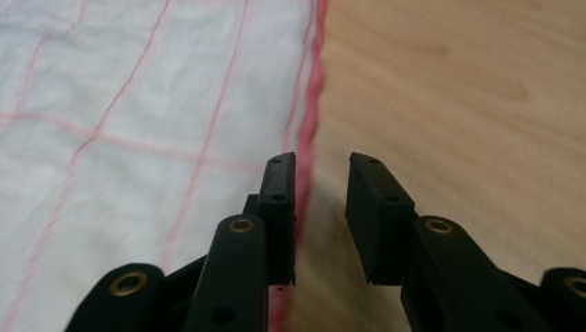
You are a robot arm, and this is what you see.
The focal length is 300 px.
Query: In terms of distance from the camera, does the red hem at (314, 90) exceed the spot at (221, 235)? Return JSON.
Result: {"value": true}
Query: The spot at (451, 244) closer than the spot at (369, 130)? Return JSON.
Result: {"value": true}
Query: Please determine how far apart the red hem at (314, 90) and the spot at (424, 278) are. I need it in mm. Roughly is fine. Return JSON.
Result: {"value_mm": 101}
